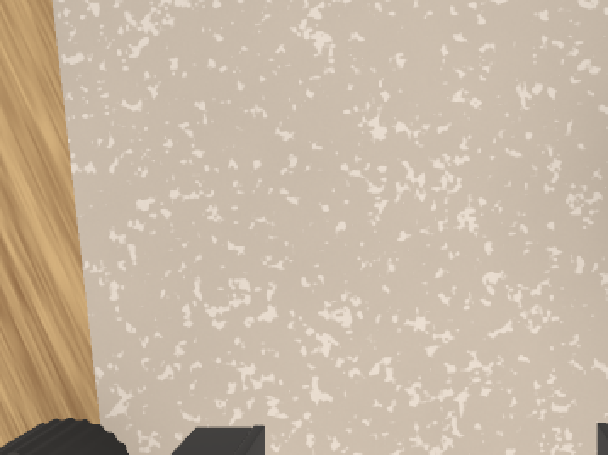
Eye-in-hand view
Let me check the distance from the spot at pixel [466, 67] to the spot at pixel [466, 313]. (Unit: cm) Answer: Approximately 6.0 cm.
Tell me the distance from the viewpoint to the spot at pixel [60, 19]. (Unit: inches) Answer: It's about 8.0 in away.
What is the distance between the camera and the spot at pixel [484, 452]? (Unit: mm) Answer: 189 mm or so.
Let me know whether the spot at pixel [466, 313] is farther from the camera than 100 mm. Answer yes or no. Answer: yes
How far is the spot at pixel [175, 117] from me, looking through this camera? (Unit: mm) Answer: 199 mm, roughly.
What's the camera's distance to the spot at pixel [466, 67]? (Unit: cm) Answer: 18.4 cm, roughly.
